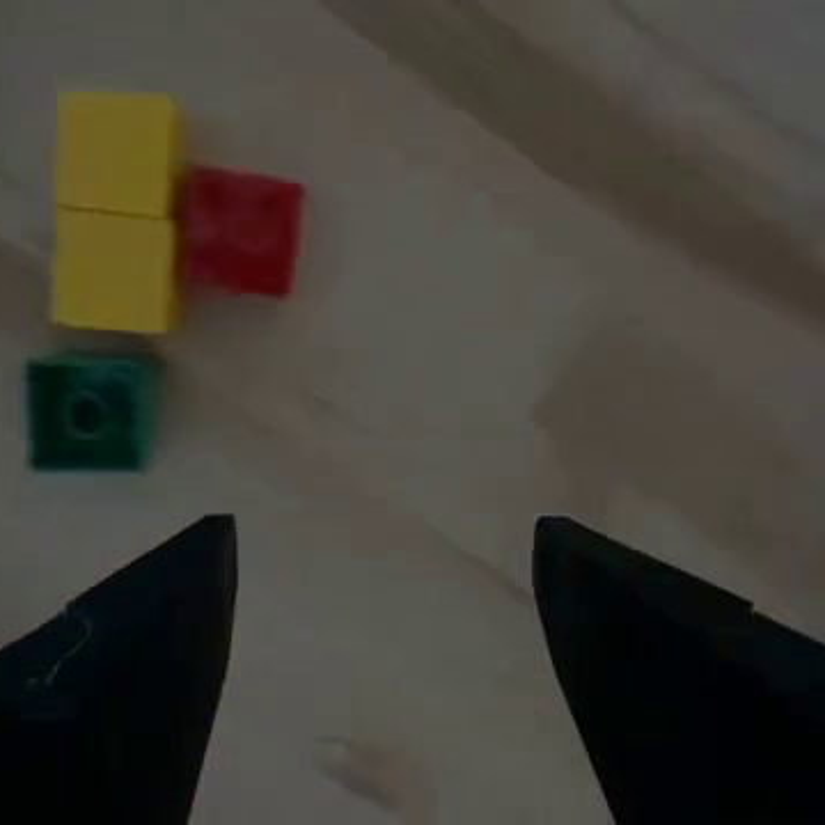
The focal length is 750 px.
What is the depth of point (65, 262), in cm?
19.3
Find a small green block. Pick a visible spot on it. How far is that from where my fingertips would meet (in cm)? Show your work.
Where the fingertips would meet: at (394, 543), depth: about 10.9 cm
Small green block: at (92, 390), depth: about 20.8 cm
Forward = object depth - fingertip depth = 20.8 - 10.9 = 9.9 cm
Right of the fingertips: about -7.4 cm
Down from the fingertips: about -2.6 cm
Straight-line distance = sqrt(forward^2 + right^2 + down^2) = sqrt(9.9^2 + (-7.4)^2 + (-2.6)^2) = 12.6 cm
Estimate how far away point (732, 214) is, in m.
0.229
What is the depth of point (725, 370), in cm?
23.8
